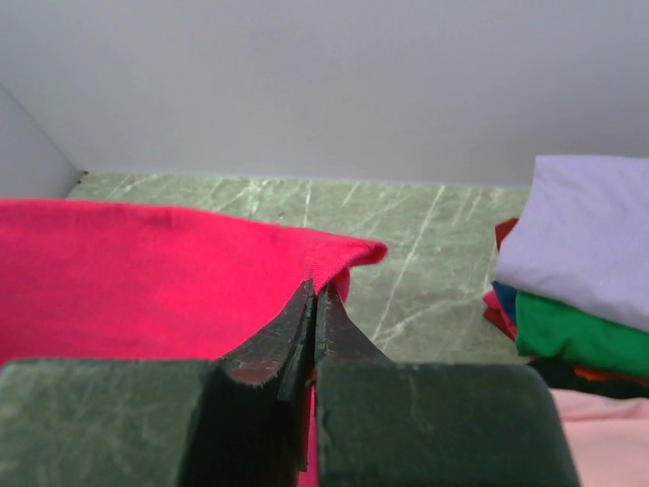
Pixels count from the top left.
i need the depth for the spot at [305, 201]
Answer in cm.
72.5 cm
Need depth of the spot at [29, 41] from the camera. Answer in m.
0.651 m
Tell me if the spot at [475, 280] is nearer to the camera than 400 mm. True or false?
false
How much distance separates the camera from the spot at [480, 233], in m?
0.621 m
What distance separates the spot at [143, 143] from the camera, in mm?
792 mm
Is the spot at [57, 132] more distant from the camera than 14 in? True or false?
true
